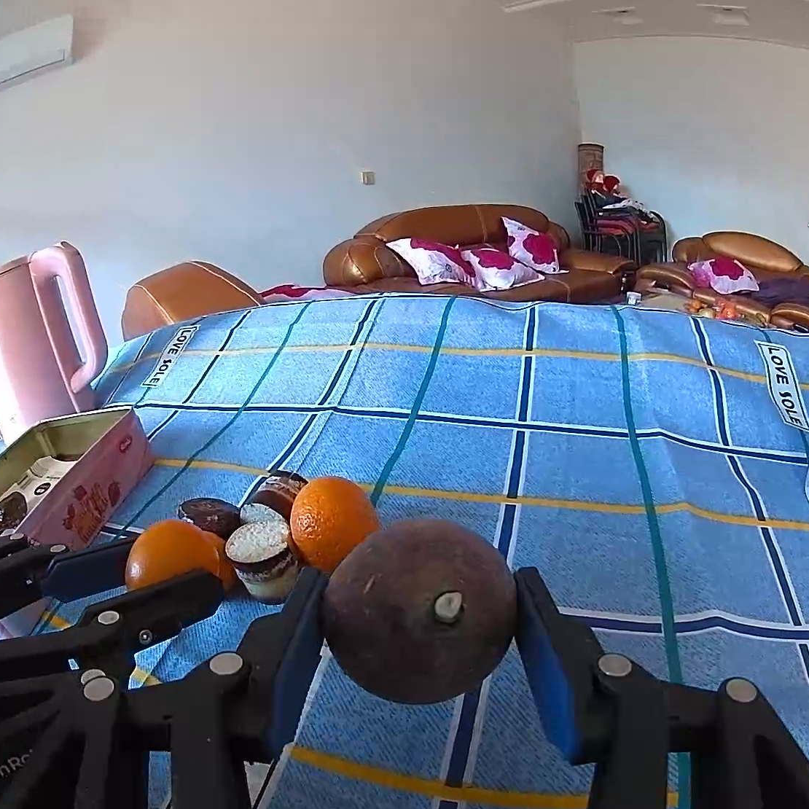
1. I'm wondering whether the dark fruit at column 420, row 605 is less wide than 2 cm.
Nope
